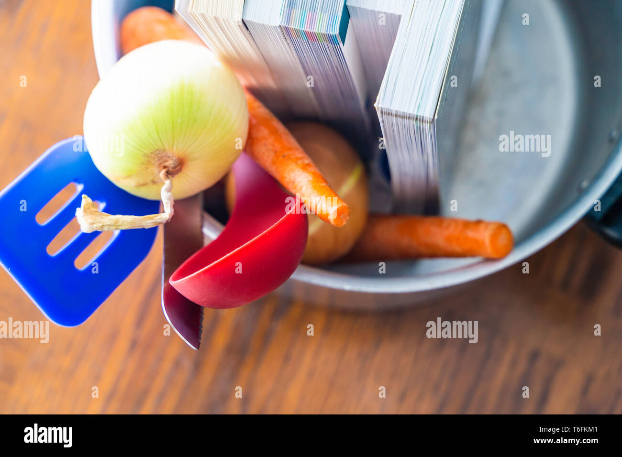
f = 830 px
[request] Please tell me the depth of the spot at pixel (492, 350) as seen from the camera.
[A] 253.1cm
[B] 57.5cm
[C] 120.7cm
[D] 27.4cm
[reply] [B] 57.5cm
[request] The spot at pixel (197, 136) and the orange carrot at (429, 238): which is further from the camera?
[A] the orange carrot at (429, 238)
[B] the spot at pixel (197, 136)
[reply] [A] the orange carrot at (429, 238)
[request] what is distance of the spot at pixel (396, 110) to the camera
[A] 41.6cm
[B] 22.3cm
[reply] [A] 41.6cm
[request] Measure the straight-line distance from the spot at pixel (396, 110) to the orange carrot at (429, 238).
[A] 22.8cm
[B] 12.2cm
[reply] [B] 12.2cm
